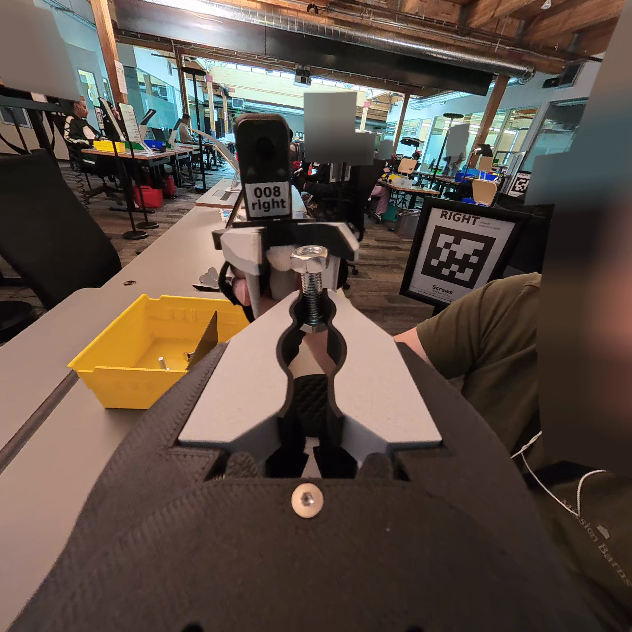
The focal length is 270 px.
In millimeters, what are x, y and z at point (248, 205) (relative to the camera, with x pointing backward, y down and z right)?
(-247, -103, -63)

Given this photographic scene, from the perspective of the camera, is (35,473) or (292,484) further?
(35,473)

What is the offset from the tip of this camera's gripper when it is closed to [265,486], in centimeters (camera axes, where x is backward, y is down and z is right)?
(10.0, 4.8, -0.9)

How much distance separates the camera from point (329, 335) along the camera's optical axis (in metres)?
0.10

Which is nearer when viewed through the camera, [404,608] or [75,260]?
[404,608]

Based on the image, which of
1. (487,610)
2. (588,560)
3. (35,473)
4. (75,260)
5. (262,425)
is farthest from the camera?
(75,260)

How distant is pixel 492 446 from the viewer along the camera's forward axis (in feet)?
0.21

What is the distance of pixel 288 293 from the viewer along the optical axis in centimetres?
22.9

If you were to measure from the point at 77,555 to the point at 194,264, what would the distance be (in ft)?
3.47

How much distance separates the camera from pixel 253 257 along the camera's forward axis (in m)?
0.12

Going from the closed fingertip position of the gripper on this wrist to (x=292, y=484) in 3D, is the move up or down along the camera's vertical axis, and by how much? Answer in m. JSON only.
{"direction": "down", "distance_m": 0.048}

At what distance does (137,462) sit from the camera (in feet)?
0.20

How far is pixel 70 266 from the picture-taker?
852 mm

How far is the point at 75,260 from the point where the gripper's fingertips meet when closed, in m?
1.10

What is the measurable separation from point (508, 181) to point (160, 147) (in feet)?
16.17

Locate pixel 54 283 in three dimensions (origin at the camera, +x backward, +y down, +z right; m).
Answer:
(-0.775, -0.094, -0.764)

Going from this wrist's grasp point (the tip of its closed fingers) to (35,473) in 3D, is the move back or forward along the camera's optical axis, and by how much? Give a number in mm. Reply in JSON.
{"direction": "forward", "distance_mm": 187}

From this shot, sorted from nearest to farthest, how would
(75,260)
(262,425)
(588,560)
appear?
(262,425) → (588,560) → (75,260)

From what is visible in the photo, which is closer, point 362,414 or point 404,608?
point 404,608

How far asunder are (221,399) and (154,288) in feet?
2.90

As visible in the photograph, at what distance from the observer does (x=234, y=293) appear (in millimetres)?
199

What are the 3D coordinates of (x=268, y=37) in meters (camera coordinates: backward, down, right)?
(-4.579, -4.806, -0.827)

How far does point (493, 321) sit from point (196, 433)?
1.403 feet

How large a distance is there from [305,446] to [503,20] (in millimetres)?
7351

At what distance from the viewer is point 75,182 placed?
13.453 ft

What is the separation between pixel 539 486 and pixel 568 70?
26.226ft

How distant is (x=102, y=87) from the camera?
16.034ft
